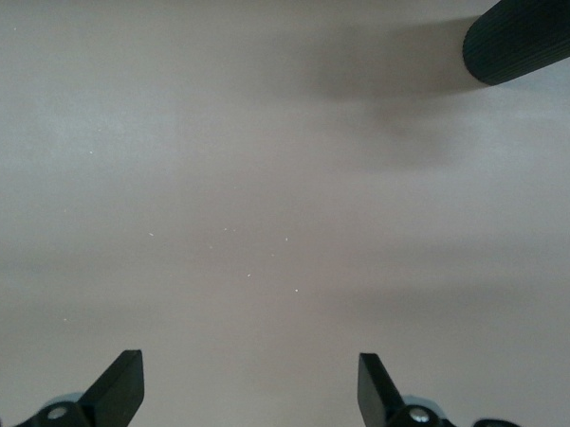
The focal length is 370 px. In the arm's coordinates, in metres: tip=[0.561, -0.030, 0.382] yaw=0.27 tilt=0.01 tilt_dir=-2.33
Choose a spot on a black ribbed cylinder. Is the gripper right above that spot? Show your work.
Black ribbed cylinder: at (524, 35)
Spot straight below the gripper: (270, 237)
Offset right in the image ≈ 0.271 m
Offset up in the image ≈ 0.232 m
Image right, in the arm's axes = (cos(yaw), sin(yaw)) = (cos(0.27), sin(0.27)) = (0.964, 0.267)
Image up, in the arm's axes = (-sin(yaw), cos(yaw)) = (-0.267, 0.964)
Move = offset right · image right + offset up · image up = 0.271 · (0.964, 0.267) + 0.232 · (-0.267, 0.964) = (0.199, 0.296) m
Goal = tip + move = (0.561, -0.030) + (0.199, 0.296) = (0.760, 0.266) m
Length of the move = √(0.199² + 0.296²) = 0.357 m
Lined up (within 0.02 m)? 0.357 ≥ 0.02, so no
